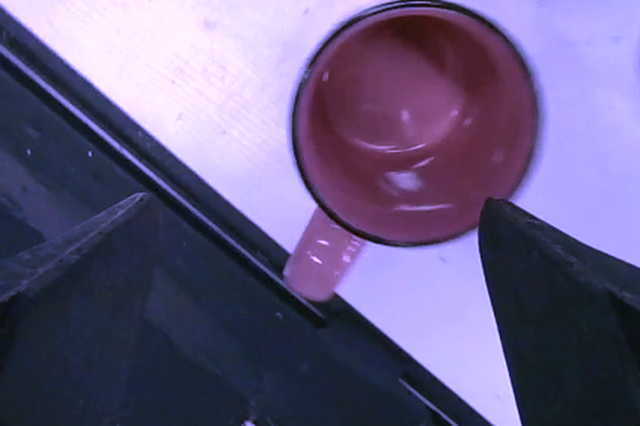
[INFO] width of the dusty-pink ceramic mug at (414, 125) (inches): 3.3
